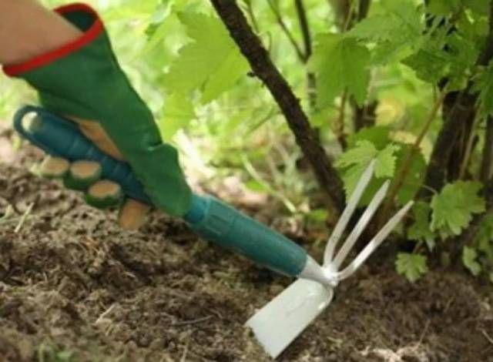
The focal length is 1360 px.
| closest between the green gardening glove seen at (x=104, y=118) and the metal tine seen at (x=347, y=212) | The green gardening glove. |
| object width the green gardening glove seen at (x=104, y=118) | 9.1 cm. |
| the garden hand tool seen at (x=199, y=209) depth (from camera) | 111.4 cm. |
| the hand cultivator seen at (x=236, y=232) overall length | 30.6 cm. |
| the metal tine seen at (x=347, y=212)_width | 0.9 cm. |
